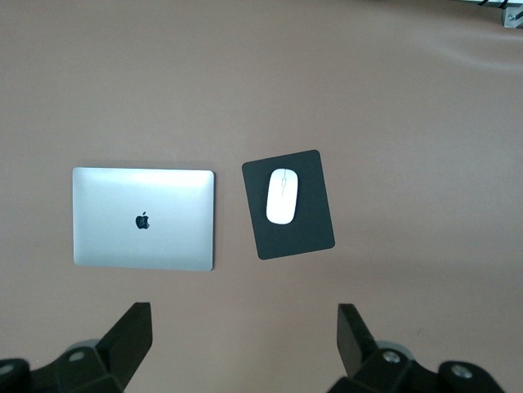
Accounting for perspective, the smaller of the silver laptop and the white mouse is the white mouse.
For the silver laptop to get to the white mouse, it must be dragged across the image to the right.
